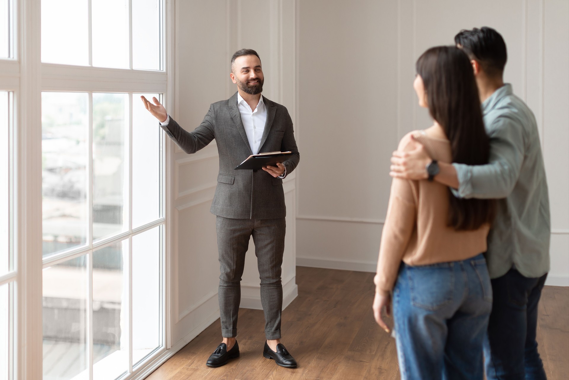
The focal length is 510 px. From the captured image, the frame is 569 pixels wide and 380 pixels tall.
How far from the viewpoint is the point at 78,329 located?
2180mm

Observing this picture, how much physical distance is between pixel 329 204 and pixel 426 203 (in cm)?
350

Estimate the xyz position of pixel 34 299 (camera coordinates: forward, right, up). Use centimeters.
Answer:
(191, -93, -41)

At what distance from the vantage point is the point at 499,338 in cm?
165

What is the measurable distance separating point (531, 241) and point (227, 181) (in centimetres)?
161

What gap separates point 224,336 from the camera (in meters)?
2.90

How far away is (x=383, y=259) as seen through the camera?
1479 millimetres

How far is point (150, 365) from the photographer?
2.76 metres

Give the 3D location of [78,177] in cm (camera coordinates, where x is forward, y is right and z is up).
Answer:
(215, -87, 5)

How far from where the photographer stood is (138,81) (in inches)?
101

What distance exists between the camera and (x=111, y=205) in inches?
94.6

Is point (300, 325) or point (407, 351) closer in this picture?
point (407, 351)

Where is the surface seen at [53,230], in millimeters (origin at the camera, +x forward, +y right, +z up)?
(2025, -916, -161)

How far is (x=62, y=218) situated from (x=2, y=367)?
58 centimetres

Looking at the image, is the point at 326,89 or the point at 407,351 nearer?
the point at 407,351

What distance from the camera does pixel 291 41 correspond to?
3883mm

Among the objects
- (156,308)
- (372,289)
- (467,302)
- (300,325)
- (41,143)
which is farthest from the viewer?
(372,289)

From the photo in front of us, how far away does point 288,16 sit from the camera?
3801mm

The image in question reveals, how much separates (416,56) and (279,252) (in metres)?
2.49

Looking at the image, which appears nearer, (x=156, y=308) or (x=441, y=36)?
(x=156, y=308)

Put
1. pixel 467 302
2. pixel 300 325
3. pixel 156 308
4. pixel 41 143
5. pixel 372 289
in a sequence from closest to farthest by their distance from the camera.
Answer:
pixel 467 302 → pixel 41 143 → pixel 156 308 → pixel 300 325 → pixel 372 289

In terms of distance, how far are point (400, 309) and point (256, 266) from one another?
2.38m

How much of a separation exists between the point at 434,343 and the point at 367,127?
3.42 meters
